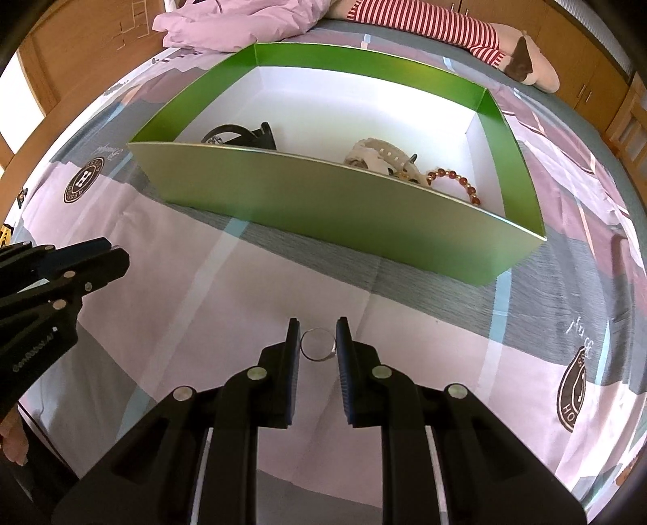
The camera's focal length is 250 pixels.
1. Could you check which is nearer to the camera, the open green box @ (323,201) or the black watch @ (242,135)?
The open green box is closer.
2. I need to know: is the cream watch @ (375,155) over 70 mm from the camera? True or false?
True
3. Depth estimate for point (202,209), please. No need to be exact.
Around 182 mm.
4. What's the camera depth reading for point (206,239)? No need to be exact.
The camera is 173 mm from point (206,239).
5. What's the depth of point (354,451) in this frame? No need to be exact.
The depth is 115 mm.
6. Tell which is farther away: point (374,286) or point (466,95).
The more distant is point (466,95).
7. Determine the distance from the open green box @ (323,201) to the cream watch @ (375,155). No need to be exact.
approx 55 mm
